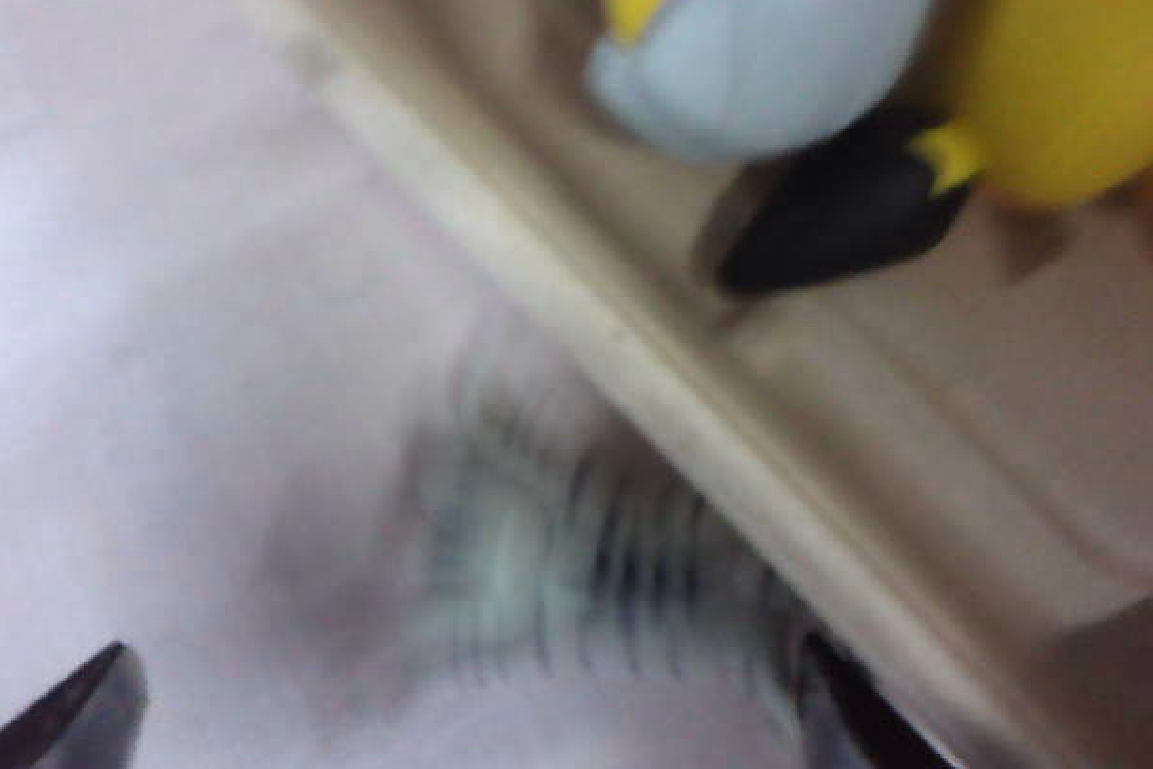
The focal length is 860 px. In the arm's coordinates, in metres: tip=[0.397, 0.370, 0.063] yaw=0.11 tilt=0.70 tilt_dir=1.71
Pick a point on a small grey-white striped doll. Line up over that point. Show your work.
Small grey-white striped doll: at (564, 570)
Where the gripper would land: (493, 609)
Error right in the picture ~ 0.010 m
Error up in the picture ~ 0.006 m
Picture right, in the arm's axes = (cos(yaw), sin(yaw)) = (cos(0.11), sin(0.11)) = (0.994, 0.110)
Picture up, in the arm's axes = (-sin(yaw), cos(yaw)) = (-0.110, 0.994)
Move = error right * picture right + error up * picture up = 0.010 * (0.994, 0.110) + 0.006 * (-0.110, 0.994) = (0.009, 0.007) m
Goal = tip + move = (0.397, 0.370) + (0.009, 0.007) = (0.406, 0.377) m
Length of the move = sqrt(0.009**2 + 0.007**2) = 0.011 m
Lined up to begin with (within 0.02 m)? 0.011 < 0.02, so yes
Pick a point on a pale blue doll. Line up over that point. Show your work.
Pale blue doll: at (773, 27)
Where the gripper would land: (493, 609)
Error right in the picture ~ 0.030 m
Error up in the picture ~ 0.064 m
Picture right, in the arm's axes = (cos(yaw), sin(yaw)) = (cos(0.11), sin(0.11)) = (0.994, 0.110)
Picture up, in the arm's axes = (-sin(yaw), cos(yaw)) = (-0.110, 0.994)
Move = error right * picture right + error up * picture up = 0.030 * (0.994, 0.110) + 0.064 * (-0.110, 0.994) = (0.023, 0.067) m
Goal = tip + move = (0.397, 0.370) + (0.023, 0.067) = (0.420, 0.437) m
Length of the move = sqrt(0.023**2 + 0.067**2) = 0.071 m
Lined up to begin with (within 0.02 m)? 0.071 >= 0.02, so no
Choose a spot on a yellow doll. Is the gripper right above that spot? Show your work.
Yellow doll: at (1058, 67)
Where the gripper would land: (493, 609)
Error right in the picture ~ 0.060 m
Error up in the picture ~ 0.063 m
Picture right, in the arm's axes = (cos(yaw), sin(yaw)) = (cos(0.11), sin(0.11)) = (0.994, 0.110)
Picture up, in the arm's axes = (-sin(yaw), cos(yaw)) = (-0.110, 0.994)
Move = error right * picture right + error up * picture up = 0.060 * (0.994, 0.110) + 0.063 * (-0.110, 0.994) = (0.053, 0.069) m
Goal = tip + move = (0.397, 0.370) + (0.053, 0.069) = (0.450, 0.439) m
Length of the move = sqrt(0.053**2 + 0.069**2) = 0.087 m
Lined up (within 0.02 m)? 0.087 >= 0.02, so no
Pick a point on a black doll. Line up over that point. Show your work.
Black doll: at (849, 219)
Where the gripper would land: (493, 609)
Error right in the picture ~ 0.044 m
Error up in the picture ~ 0.050 m
Picture right, in the arm's axes = (cos(yaw), sin(yaw)) = (cos(0.11), sin(0.11)) = (0.994, 0.110)
Picture up, in the arm's axes = (-sin(yaw), cos(yaw)) = (-0.110, 0.994)
Move = error right * picture right + error up * picture up = 0.044 * (0.994, 0.110) + 0.050 * (-0.110, 0.994) = (0.038, 0.055) m
Goal = tip + move = (0.397, 0.370) + (0.038, 0.055) = (0.435, 0.425) m
Length of the move = sqrt(0.038**2 + 0.055**2) = 0.067 m
Lined up to begin with (within 0.02 m)? 0.067 >= 0.02, so no
